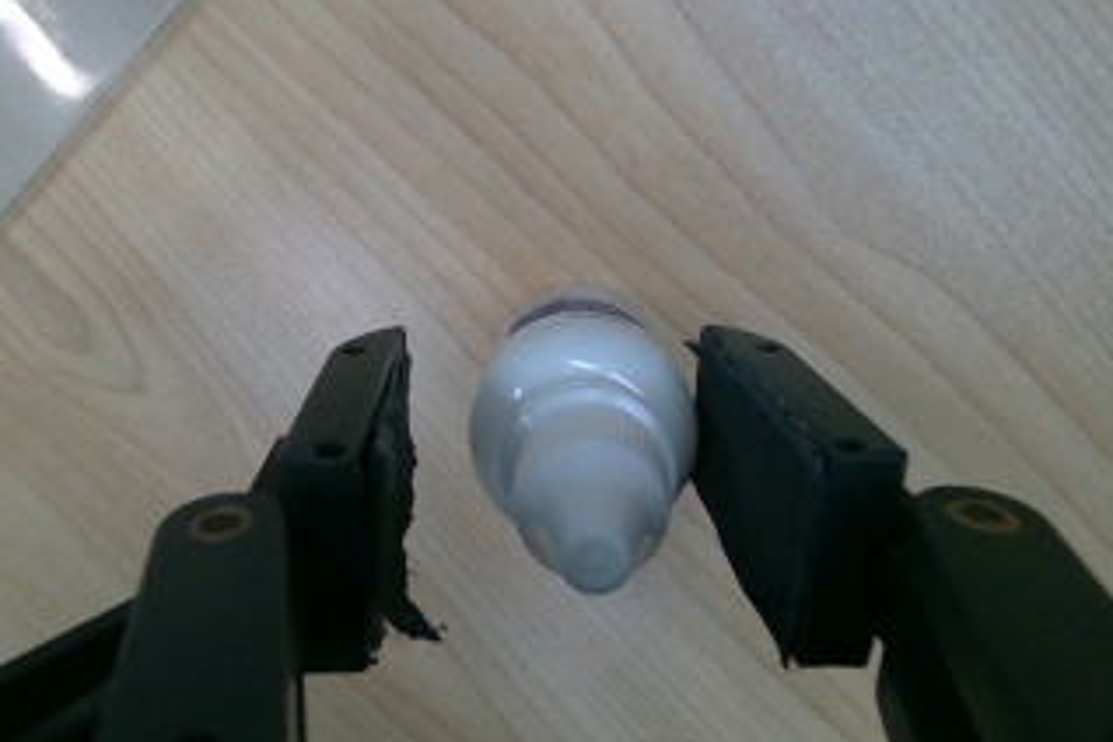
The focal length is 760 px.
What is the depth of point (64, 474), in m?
0.161
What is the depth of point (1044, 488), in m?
0.144
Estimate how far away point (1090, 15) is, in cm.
13.0
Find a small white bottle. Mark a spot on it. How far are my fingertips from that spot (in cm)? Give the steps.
Where the fingertips would meet: at (548, 377), depth ≈ 11.2 cm
Small white bottle: at (586, 449), depth ≈ 7.4 cm
Forward = object depth − fingertip depth = 7.4 − 11.2 = -3.8 cm
Right of the fingertips ≈ 0.1 cm
Down from the fingertips ≈ 0.5 cm
Distance = √(forward² + right² + down²) = √((-3.8)² + 0.1² + 0.5²) = 3.8 cm
